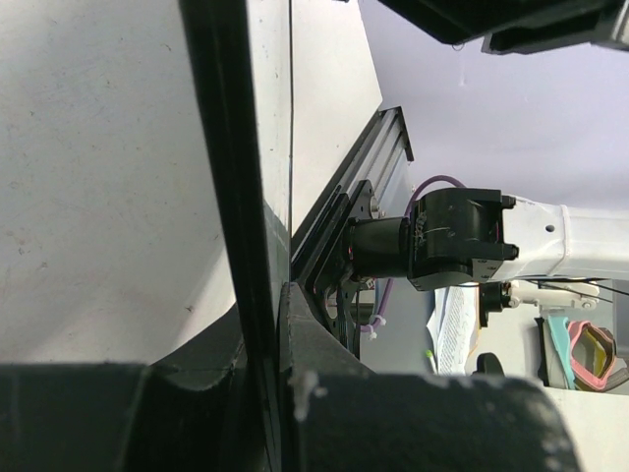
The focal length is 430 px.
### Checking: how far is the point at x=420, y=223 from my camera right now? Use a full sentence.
Relative to the camera, the point at x=420, y=223 sits at a depth of 0.392 m.

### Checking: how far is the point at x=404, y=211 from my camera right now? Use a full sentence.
Relative to the camera, the point at x=404, y=211 sits at a depth of 0.674 m.

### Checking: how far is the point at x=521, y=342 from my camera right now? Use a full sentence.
Relative to the camera, the point at x=521, y=342 sits at a depth of 2.543 m.

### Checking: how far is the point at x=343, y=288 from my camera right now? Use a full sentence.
Relative to the camera, the point at x=343, y=288 sits at a depth of 0.429 m.

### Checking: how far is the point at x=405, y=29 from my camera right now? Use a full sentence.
Relative to the camera, the point at x=405, y=29 sits at a depth of 0.576 m.

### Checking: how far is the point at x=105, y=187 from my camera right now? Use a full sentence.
Relative to the camera, the point at x=105, y=187 sits at a depth of 0.204 m.

